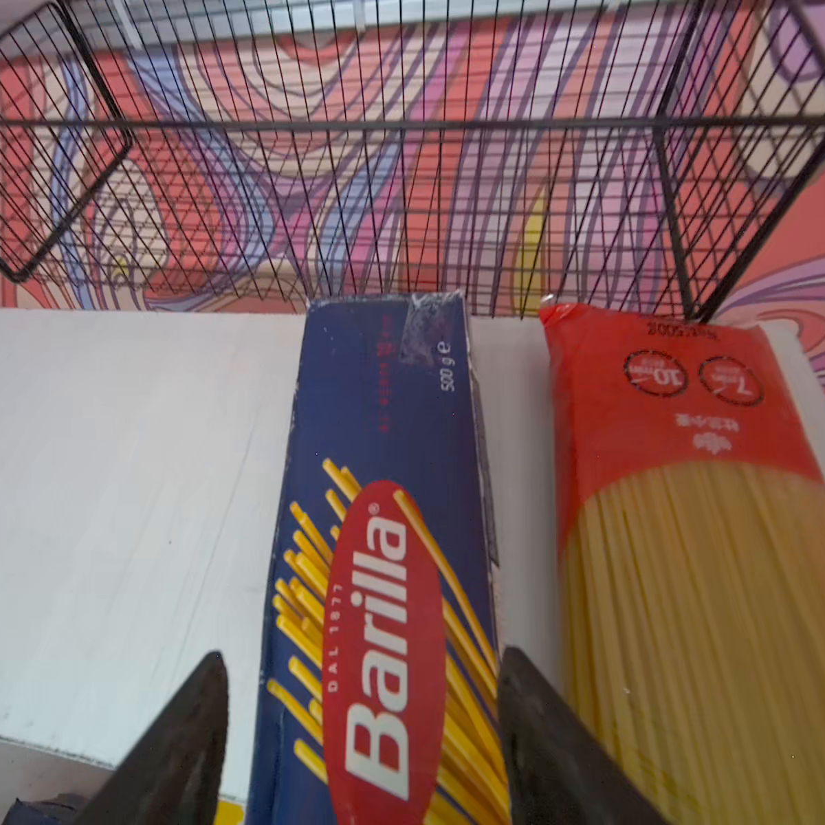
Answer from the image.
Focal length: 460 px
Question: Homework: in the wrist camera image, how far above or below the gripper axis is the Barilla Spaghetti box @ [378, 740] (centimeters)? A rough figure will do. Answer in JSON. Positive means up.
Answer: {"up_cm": -3}

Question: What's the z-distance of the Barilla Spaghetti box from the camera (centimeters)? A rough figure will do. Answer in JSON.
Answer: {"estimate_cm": 11}

